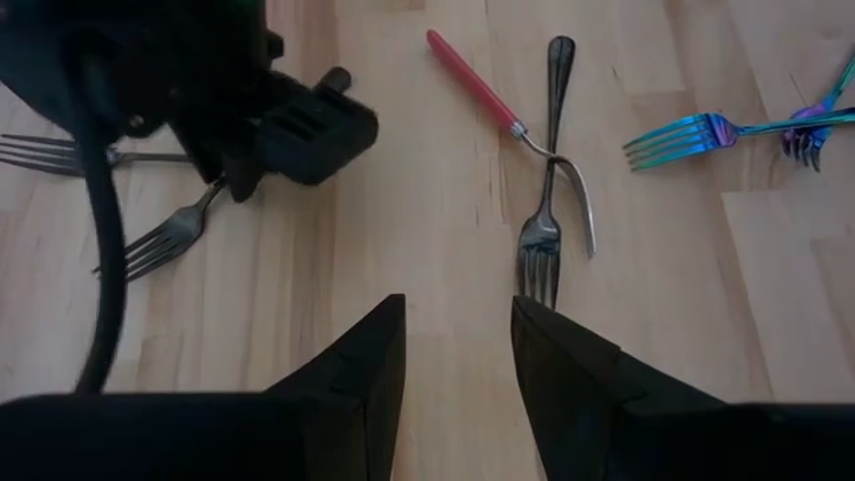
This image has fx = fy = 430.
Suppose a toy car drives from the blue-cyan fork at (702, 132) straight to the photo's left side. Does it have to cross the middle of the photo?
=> Yes
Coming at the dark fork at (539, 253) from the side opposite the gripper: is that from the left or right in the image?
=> Right
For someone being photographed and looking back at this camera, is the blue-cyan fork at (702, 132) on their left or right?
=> Left
